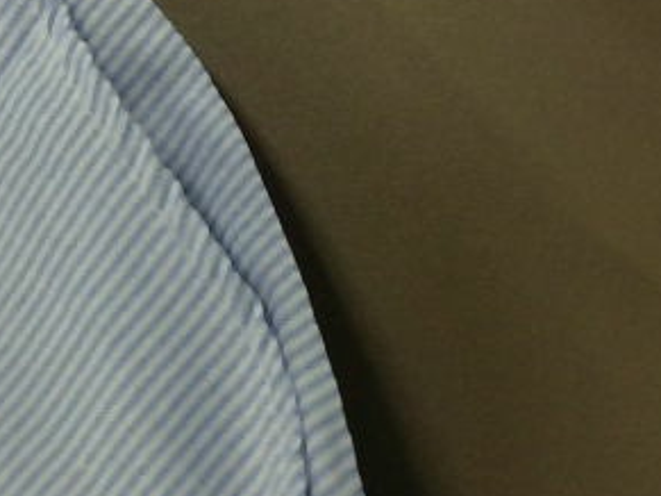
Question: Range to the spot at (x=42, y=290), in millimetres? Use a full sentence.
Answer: From the lens, the spot at (x=42, y=290) is about 164 millimetres away.

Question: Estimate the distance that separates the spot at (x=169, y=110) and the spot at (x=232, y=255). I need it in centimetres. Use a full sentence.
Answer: The distance of the spot at (x=169, y=110) from the spot at (x=232, y=255) is about 2.6 centimetres.

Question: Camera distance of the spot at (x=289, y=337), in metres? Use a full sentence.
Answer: The spot at (x=289, y=337) lies at roughly 0.162 metres from the camera.

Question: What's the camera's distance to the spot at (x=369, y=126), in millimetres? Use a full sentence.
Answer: The distance between the lens and the spot at (x=369, y=126) is 182 millimetres.

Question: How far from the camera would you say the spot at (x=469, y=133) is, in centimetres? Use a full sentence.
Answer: The spot at (x=469, y=133) lies at roughly 18.1 centimetres from the camera.

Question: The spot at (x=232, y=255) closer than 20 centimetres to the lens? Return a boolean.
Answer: True

